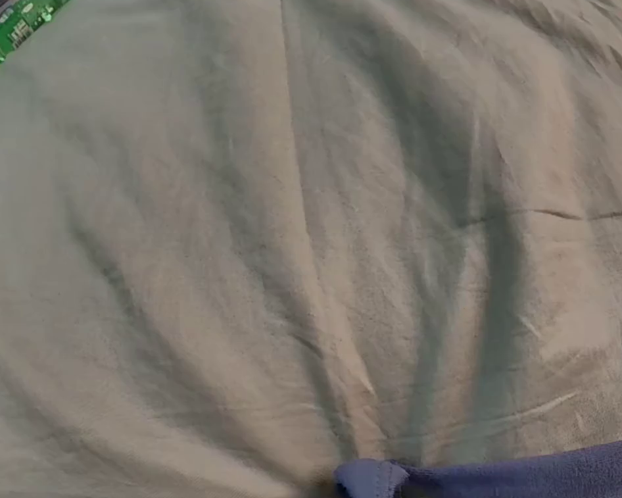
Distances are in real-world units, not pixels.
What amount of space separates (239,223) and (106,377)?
0.072 meters

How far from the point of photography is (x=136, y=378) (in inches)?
4.51

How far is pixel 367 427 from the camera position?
10.6 cm

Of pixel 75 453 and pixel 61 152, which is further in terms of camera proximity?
pixel 61 152

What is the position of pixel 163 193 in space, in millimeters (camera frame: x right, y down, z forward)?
(-58, -23, 141)

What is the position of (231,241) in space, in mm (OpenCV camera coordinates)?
(-28, -3, 132)

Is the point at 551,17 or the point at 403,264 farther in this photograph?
the point at 551,17

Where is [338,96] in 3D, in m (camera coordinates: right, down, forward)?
(0.009, -0.061, 0.143)

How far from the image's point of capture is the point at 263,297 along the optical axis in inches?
4.76

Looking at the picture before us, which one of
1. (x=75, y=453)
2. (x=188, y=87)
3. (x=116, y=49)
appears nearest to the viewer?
(x=75, y=453)

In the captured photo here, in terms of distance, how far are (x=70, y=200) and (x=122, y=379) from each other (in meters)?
0.082

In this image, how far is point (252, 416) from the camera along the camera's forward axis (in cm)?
10.7

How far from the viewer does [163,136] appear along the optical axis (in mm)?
150

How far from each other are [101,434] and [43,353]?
3.8 centimetres

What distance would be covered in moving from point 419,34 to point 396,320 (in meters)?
0.128

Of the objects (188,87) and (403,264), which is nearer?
(403,264)

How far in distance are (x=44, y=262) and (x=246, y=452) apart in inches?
4.40

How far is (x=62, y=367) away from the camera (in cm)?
11.3

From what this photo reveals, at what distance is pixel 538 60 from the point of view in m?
0.140

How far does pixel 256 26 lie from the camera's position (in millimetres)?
175

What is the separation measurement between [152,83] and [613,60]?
0.230 meters

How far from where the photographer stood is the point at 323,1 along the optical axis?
0.178 m

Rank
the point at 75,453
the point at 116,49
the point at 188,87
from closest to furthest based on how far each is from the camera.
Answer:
the point at 75,453 < the point at 188,87 < the point at 116,49
